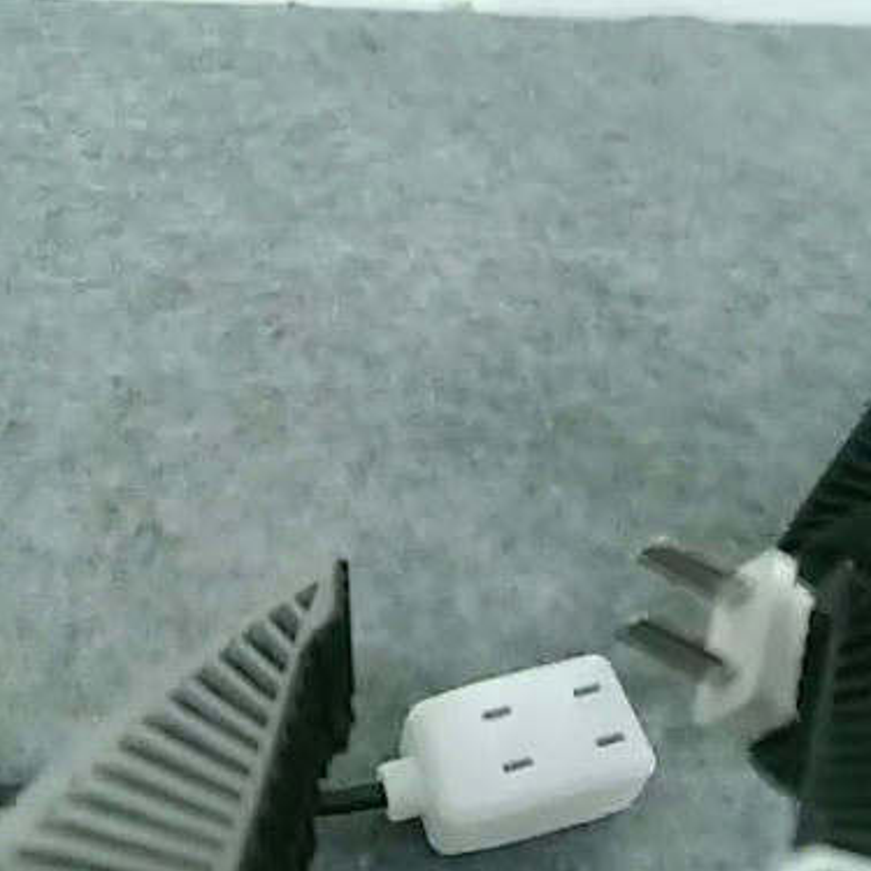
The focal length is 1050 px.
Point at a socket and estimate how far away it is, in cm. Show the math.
Location: (521, 751)
Edge pixels: (383, 794), (640, 722)
Span in the image = √((640 − 383)² + (794 − 722)²) = 267 px
True span ≈ 5.6 cm
Depth = focal length × true span ÷ span in the image = 1050 × 5.6 ÷ 267 = 22.0 cm
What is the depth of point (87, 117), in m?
0.37
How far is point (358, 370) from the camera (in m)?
0.31
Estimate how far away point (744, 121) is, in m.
0.45
